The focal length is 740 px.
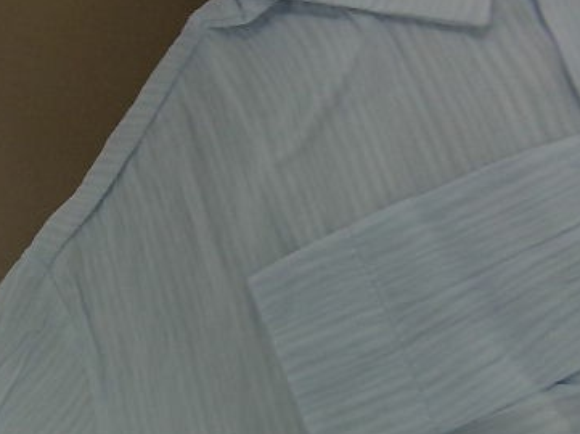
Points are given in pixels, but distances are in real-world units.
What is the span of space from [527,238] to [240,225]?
0.384 ft

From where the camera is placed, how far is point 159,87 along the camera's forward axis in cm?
35.4

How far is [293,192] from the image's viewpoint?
0.32m

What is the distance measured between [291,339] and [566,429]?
0.353 ft

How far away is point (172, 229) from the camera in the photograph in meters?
0.34

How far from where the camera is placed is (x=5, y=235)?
1.215ft

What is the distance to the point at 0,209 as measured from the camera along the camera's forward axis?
37.4 cm

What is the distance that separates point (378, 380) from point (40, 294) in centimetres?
17.2

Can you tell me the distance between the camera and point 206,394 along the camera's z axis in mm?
319

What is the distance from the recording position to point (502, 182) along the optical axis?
0.29 metres

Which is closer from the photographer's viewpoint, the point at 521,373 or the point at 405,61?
the point at 521,373

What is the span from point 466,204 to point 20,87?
0.23m

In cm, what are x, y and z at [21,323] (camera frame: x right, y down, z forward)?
(-13.4, 5.3, 35.9)

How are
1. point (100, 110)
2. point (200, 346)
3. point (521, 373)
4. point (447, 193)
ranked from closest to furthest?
point (521, 373) → point (447, 193) → point (200, 346) → point (100, 110)

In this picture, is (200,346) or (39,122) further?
(39,122)

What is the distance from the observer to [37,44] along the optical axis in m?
0.38

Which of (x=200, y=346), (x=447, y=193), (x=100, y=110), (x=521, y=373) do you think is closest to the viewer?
(x=521, y=373)

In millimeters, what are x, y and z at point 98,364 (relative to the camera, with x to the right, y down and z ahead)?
(-90, 69, 340)

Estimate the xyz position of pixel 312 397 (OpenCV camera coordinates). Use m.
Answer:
(0.009, 0.074, 0.302)

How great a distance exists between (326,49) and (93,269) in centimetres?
14.8

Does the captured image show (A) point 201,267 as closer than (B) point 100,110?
Yes

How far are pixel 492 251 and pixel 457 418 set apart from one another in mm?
64

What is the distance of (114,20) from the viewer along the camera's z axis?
369mm
